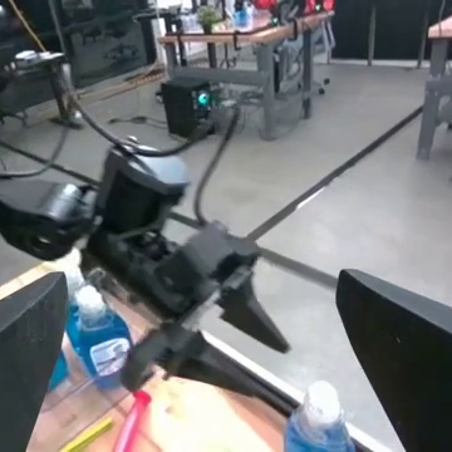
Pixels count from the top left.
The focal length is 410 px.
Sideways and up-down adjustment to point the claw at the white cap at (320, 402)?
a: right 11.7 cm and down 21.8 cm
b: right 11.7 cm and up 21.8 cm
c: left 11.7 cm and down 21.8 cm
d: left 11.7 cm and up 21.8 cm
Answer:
a
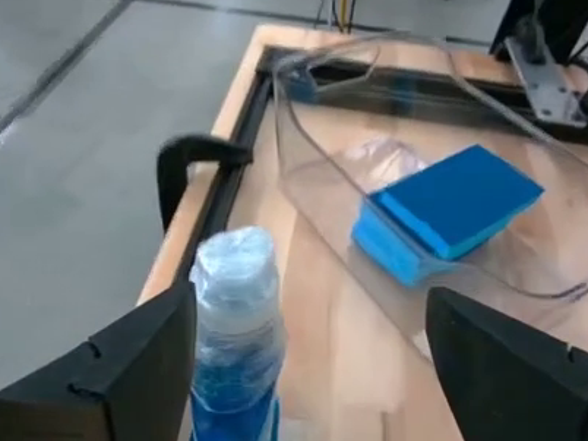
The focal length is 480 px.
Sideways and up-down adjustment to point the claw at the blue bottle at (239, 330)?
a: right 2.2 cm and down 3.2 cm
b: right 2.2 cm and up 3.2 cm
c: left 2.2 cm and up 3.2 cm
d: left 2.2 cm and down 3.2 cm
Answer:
d
